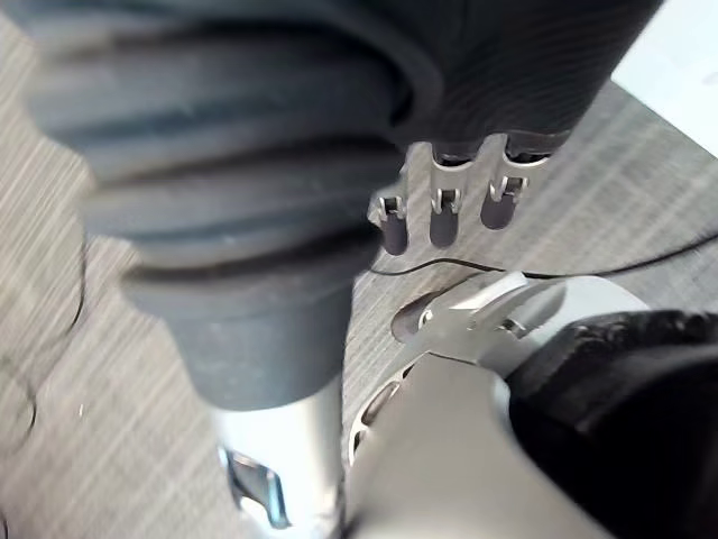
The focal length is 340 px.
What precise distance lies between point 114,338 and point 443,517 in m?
0.846

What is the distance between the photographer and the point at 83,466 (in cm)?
77.5

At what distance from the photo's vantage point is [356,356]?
657 mm

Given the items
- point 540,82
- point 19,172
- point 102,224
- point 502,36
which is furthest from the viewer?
point 19,172

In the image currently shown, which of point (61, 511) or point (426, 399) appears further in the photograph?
point (61, 511)

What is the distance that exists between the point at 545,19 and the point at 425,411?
0.104m

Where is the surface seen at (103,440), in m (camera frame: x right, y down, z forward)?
(-0.559, 0.354, 0.760)

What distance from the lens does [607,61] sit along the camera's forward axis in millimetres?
93

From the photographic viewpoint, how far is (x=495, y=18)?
0.217ft

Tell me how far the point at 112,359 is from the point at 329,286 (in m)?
0.878

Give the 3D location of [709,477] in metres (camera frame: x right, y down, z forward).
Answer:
(0.058, 0.031, 0.053)

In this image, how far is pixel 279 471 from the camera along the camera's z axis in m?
0.057

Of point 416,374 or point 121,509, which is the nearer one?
point 416,374

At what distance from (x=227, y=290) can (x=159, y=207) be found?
0.53 inches

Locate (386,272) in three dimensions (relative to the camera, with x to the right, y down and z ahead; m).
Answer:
(0.067, -0.022, 0.639)

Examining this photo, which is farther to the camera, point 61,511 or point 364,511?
point 61,511

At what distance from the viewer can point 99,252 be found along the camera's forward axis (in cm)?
72.4

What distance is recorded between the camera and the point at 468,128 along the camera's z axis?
11.3cm

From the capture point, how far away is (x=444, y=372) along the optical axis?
120 millimetres

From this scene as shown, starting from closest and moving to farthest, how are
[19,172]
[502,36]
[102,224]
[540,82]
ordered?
[102,224] < [502,36] < [540,82] < [19,172]

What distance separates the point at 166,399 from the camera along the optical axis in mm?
730

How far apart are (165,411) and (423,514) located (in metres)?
0.805

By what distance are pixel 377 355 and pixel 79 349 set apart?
0.662 m
